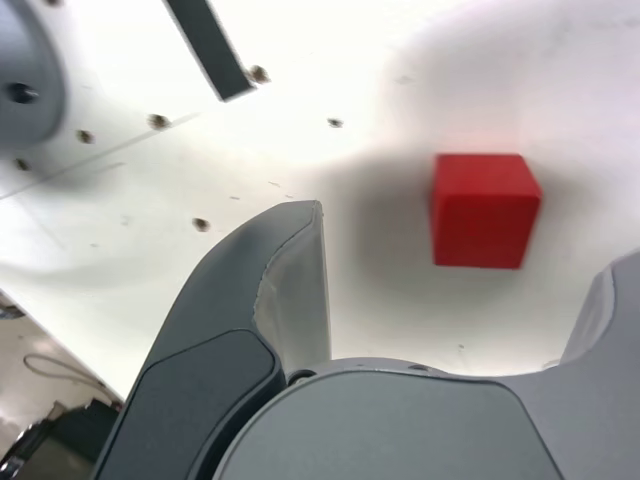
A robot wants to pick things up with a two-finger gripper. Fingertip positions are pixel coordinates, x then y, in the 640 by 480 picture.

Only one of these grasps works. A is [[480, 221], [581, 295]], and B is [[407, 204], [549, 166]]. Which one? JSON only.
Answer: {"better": "B", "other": "finger_hits_object"}

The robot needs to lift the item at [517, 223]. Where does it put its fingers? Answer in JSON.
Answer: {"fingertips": [[411, 239], [557, 157]]}

